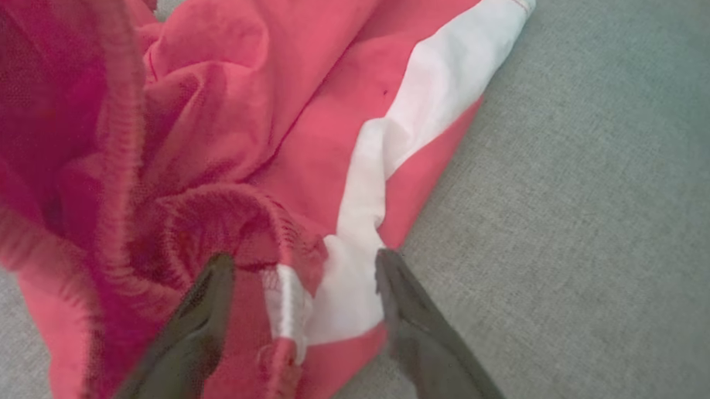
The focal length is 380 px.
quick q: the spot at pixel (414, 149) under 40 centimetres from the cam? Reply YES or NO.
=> YES.
